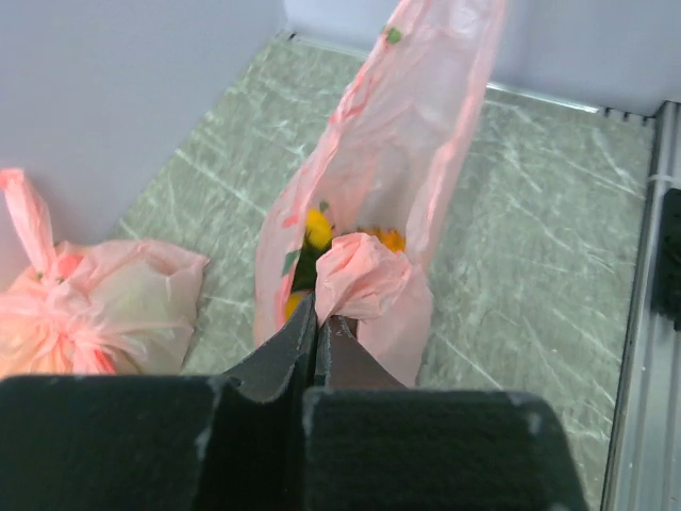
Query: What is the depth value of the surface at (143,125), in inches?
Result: 24.2
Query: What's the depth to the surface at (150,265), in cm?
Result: 48.2
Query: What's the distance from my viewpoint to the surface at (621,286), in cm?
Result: 53.0
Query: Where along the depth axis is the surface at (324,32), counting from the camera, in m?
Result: 0.842
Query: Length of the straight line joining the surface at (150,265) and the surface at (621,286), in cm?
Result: 58.5
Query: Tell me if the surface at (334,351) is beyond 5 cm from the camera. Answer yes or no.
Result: Yes
